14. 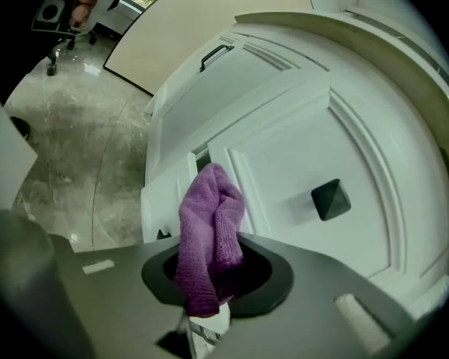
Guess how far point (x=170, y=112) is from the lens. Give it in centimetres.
31.3
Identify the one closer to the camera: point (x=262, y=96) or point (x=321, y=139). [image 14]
point (x=321, y=139)
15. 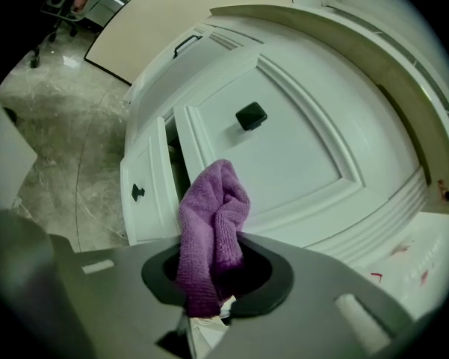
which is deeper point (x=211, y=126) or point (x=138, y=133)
point (x=138, y=133)
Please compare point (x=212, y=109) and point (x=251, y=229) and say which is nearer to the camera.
point (x=251, y=229)
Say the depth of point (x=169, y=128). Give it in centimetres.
22.4
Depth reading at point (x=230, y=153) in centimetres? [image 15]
14.2
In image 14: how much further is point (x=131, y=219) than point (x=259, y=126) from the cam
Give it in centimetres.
22.5
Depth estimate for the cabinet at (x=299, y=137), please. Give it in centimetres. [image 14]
10.9
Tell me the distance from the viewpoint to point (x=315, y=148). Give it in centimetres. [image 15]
9.9
